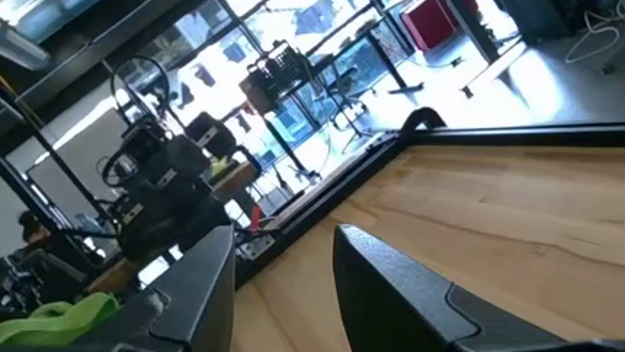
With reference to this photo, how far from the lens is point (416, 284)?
8.0 cm

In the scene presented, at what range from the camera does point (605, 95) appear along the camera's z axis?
8.252ft

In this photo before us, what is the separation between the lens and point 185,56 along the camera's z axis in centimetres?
430.3

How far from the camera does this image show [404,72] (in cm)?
466.2

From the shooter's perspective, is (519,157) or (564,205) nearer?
(564,205)

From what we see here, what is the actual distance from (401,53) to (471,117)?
1.455 meters

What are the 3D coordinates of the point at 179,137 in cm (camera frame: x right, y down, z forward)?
(-16.7, -4.8, 57.8)

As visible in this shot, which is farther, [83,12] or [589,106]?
[83,12]

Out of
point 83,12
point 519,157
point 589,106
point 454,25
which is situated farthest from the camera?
point 454,25

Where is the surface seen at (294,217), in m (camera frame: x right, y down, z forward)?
(-0.035, 0.073, 0.845)

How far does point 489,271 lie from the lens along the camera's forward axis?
43.2 centimetres

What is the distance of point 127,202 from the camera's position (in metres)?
0.586

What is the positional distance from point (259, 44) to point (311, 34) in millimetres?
501

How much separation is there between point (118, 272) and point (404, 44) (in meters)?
3.639

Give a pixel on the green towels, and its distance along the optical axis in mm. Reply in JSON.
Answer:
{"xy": [55, 323], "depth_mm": 525}

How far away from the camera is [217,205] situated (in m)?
0.725

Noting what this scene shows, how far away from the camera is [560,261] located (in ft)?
1.287

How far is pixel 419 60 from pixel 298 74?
1.159 m
